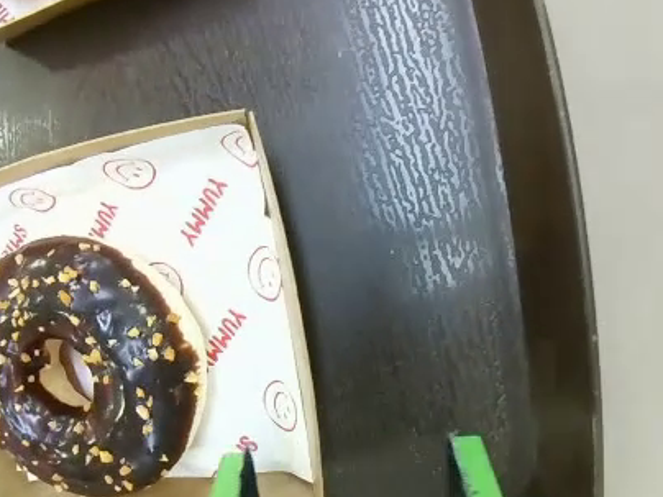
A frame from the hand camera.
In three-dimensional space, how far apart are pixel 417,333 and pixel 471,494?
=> 86 mm
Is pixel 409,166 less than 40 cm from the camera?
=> Yep
